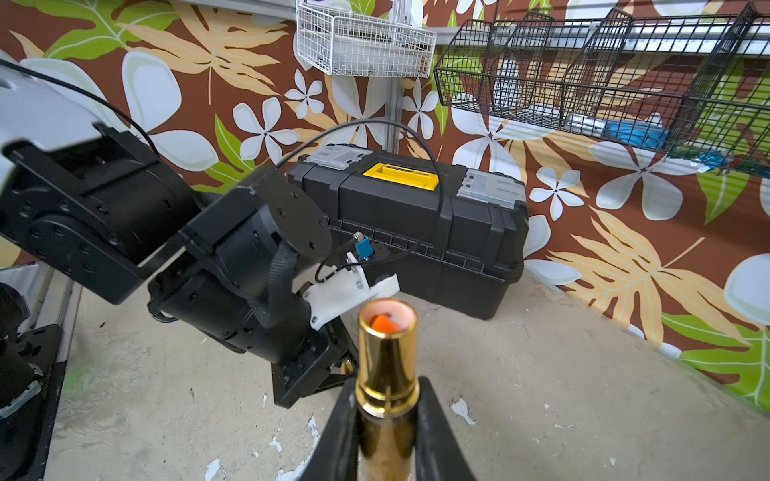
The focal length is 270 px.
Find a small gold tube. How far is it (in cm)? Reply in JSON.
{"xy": [386, 385], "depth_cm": 7.3}
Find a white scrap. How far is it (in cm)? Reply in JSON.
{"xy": [461, 406], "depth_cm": 33.5}
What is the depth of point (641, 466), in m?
0.297
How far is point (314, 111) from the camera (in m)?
0.668
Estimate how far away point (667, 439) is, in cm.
32.2
